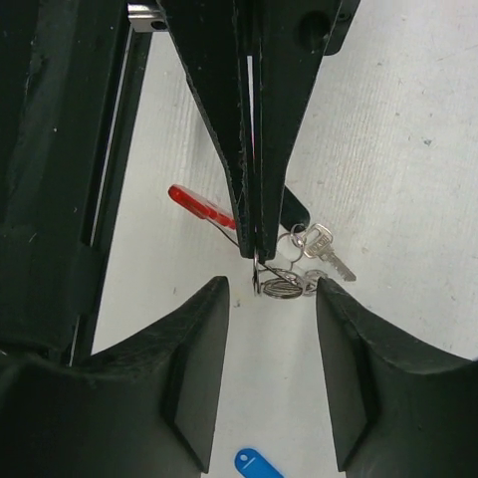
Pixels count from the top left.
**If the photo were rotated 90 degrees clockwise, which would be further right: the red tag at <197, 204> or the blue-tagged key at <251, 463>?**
The red tag.

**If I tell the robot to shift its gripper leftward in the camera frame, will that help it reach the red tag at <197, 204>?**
Yes.

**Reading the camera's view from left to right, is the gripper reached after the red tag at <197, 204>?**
Yes.

